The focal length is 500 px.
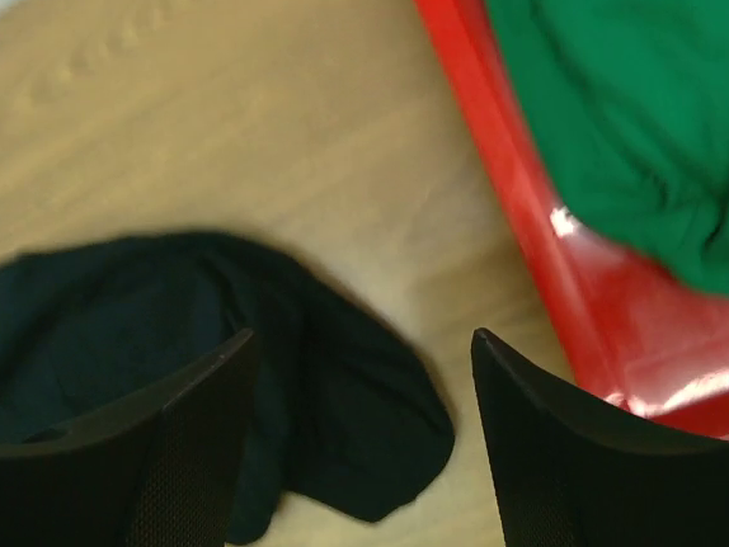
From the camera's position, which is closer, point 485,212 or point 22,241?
point 485,212

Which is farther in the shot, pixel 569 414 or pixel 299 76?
pixel 299 76

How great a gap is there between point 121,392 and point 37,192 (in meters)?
0.152

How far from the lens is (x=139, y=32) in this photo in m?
0.308

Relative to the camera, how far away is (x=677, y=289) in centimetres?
22.7

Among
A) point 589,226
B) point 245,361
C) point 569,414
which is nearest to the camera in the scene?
point 569,414

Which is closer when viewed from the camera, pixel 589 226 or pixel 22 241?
pixel 589 226

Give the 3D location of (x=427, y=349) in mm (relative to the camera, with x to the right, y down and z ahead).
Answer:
(34, 40, 264)

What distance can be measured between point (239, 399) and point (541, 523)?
0.078 m

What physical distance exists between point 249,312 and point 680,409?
0.706ft

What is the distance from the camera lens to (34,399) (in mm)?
297

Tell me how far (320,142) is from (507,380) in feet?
0.668

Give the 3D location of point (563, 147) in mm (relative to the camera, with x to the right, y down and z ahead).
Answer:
(96, -60, 236)

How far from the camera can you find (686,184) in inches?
8.44

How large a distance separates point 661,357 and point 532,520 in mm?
178

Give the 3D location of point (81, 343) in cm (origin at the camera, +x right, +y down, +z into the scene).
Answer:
(-15.9, 4.0, 28.5)

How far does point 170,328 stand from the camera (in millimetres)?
271

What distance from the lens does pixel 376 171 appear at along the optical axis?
269mm

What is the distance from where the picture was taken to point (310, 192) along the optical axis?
0.280 meters

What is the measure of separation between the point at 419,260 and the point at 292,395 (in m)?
0.096

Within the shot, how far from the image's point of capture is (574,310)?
0.572ft

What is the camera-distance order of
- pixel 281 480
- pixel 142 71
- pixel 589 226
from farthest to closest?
pixel 142 71 > pixel 281 480 > pixel 589 226

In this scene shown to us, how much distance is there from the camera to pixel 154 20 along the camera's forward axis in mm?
305
